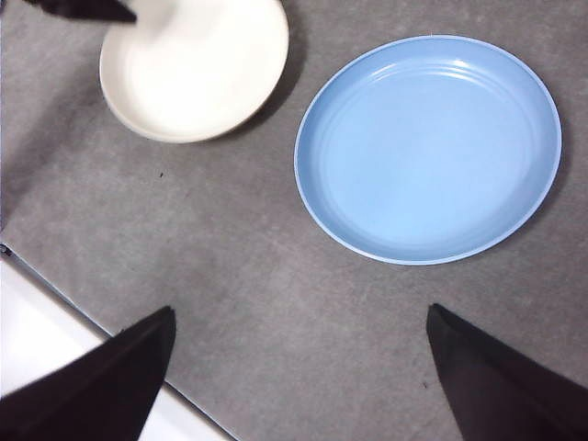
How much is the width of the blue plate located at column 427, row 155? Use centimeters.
Approx. 19.8cm

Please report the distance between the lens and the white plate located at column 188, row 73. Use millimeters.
Approx. 450mm

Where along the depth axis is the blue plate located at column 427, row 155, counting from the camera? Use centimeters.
Approx. 33.8cm

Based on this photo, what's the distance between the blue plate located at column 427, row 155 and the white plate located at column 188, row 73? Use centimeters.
Approx. 27.3cm

